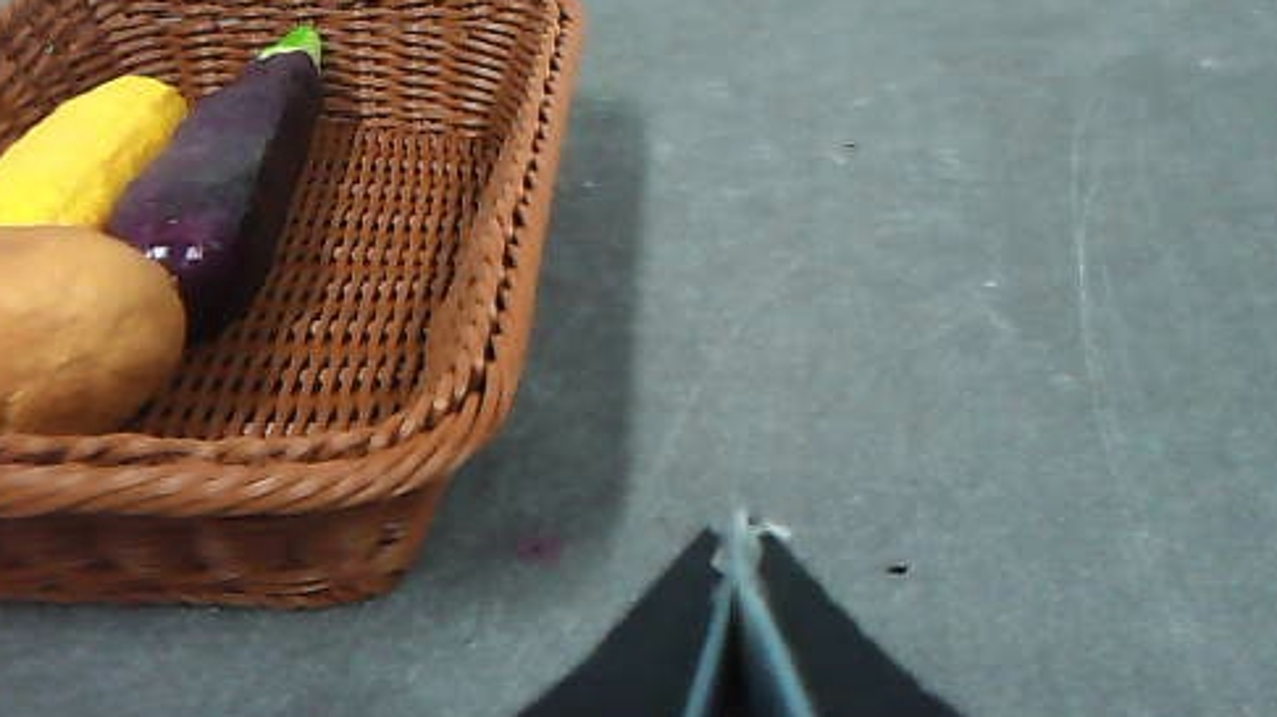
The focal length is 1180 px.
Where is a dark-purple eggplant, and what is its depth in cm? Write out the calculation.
Position in the image: (224, 174)
Endpoints: (174, 137), (282, 225)
Size in the image = sqrt((282 - 174)^2 + (225 - 137)^2) = 139 px
Actual size: about 4.1 cm
Depth = focal length * actual size / size in the image = 1180 * 4.1 / 139 = 34.8 cm
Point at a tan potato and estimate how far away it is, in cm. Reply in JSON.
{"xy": [19, 332], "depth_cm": 25.2}
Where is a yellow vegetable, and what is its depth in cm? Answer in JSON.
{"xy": [67, 153], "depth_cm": 33.8}
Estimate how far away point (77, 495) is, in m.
0.212
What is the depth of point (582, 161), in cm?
45.9
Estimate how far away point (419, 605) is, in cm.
27.4
